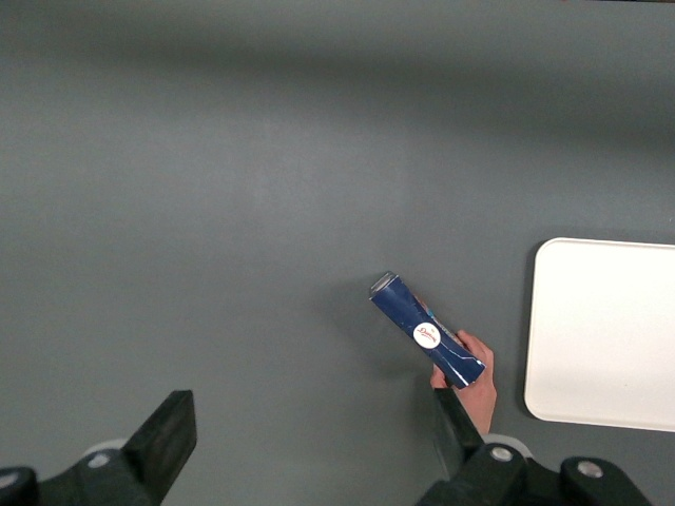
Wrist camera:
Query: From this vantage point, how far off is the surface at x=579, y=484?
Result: Somewhere near 90 millimetres.
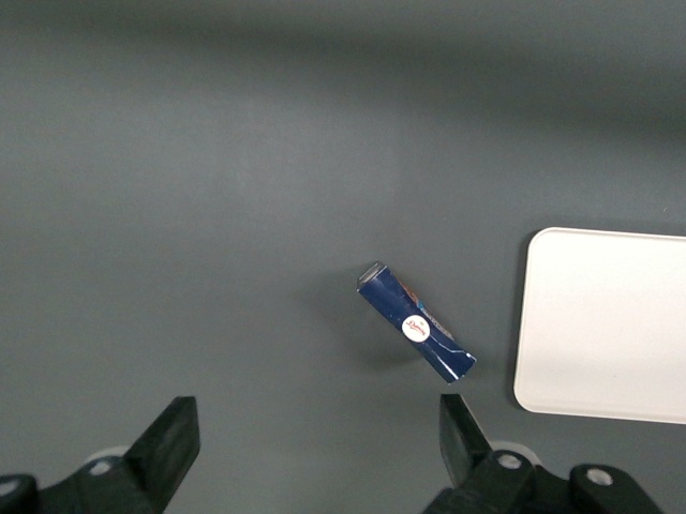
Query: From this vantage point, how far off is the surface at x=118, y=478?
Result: Somewhere near 99 millimetres.
